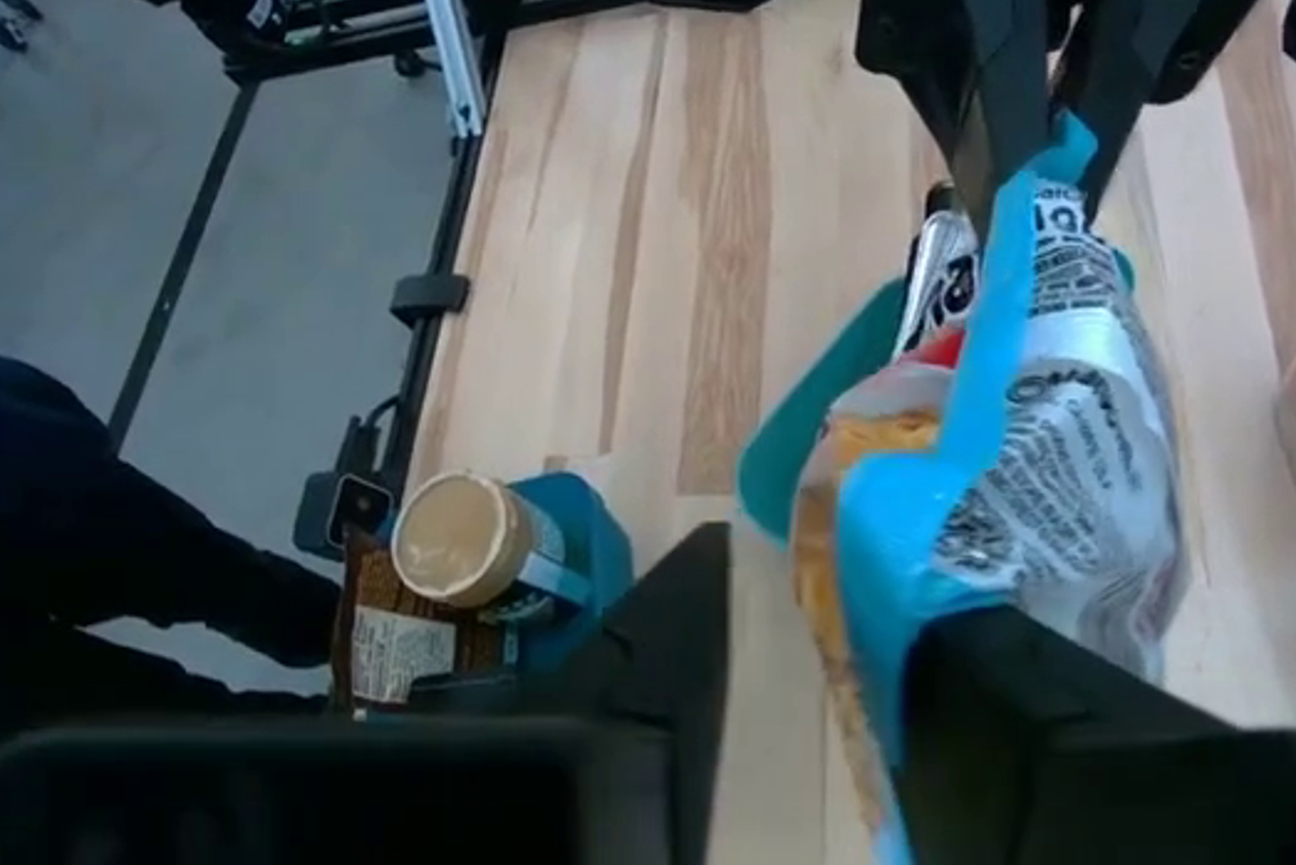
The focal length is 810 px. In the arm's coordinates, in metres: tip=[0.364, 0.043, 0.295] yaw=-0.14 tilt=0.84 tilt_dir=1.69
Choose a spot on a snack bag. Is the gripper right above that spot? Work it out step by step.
Snack bag: at (987, 472)
Where the gripper would land: (921, 731)
Offset right in the image ≈ 0.025 m
Offset up in the image ≈ 0.006 m
Image right, in the arm's axes = (cos(yaw), sin(yaw)) = (cos(-0.14), sin(-0.14)) = (0.990, -0.140)
Image up, in the arm's axes = (-sin(yaw), cos(yaw)) = (0.140, 0.990)
Move = offset right × image right + offset up × image up = 0.025 × (0.990, -0.140) + 0.006 × (0.140, 0.990) = (0.026, 0.002) m
New position = tip + move = (0.364, 0.043) + (0.026, 0.002) = (0.390, 0.045) m
Length of the move = √(0.026² + 0.002²) = 0.026 m
Lined up (within 0.02 m)? 0.026 ≥ 0.02, so no
